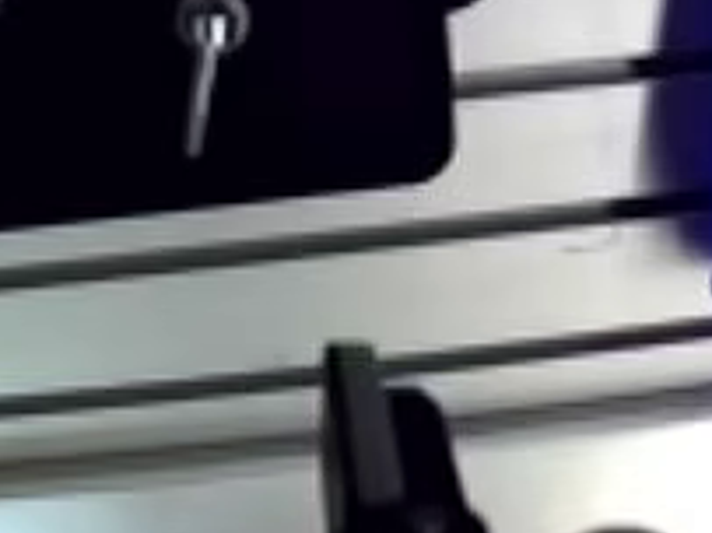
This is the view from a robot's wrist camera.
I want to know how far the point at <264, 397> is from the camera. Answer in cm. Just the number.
48.0
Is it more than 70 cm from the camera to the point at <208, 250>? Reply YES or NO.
NO
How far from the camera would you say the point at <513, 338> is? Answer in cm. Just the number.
47.8
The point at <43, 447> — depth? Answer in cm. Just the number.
48.2
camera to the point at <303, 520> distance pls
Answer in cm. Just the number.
48.8
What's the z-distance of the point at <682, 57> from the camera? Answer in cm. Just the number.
44.9
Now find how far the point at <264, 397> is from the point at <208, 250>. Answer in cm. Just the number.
5.9
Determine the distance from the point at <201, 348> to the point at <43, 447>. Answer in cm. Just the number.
7.2
